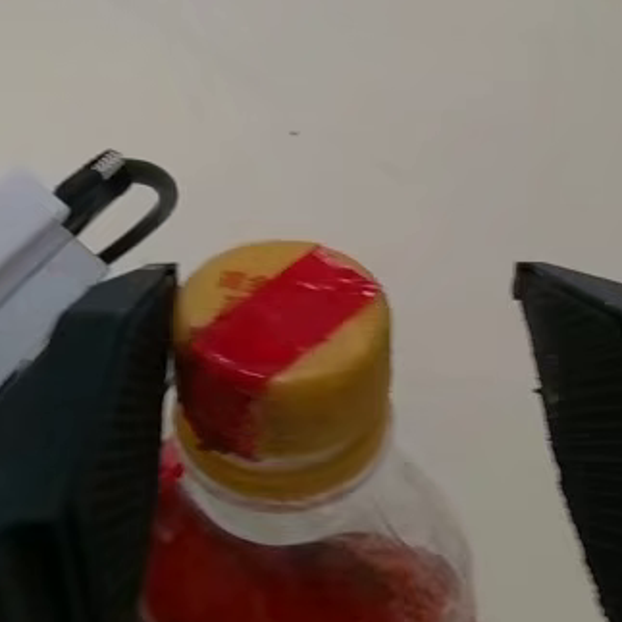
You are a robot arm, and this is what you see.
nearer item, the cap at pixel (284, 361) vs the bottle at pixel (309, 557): The cap
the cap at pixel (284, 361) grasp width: 2.6 cm
